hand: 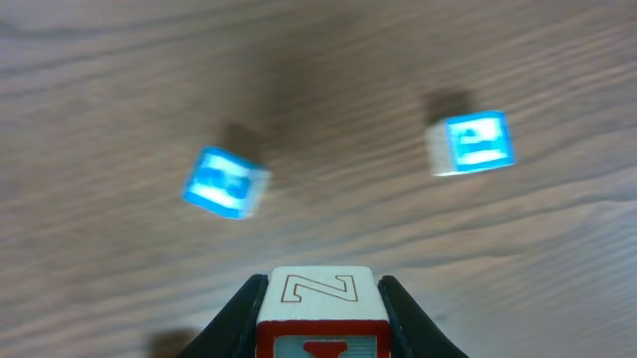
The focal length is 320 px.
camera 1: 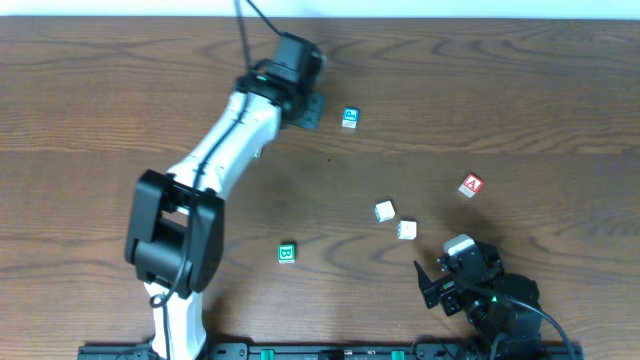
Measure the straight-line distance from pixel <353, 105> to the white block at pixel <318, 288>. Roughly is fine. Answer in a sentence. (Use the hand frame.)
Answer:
I get 0.14 m.
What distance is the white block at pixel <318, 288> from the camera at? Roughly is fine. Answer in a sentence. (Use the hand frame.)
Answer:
I'd say 0.08 m.
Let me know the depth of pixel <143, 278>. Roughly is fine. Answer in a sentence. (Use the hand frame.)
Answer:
The depth is 0.19 m.
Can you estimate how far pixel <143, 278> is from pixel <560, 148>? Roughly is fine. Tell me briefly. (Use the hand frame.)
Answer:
About 0.27 m, straight-line.
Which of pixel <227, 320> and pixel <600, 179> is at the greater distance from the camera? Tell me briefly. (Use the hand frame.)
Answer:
Farther: pixel <600, 179>
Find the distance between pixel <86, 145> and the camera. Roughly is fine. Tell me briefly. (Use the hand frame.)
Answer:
About 0.19 m.
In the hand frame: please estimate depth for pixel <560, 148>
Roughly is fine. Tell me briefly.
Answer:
Roughly 0.20 m.
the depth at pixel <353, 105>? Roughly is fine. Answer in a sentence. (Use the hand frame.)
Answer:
It's roughly 0.20 m from the lens.
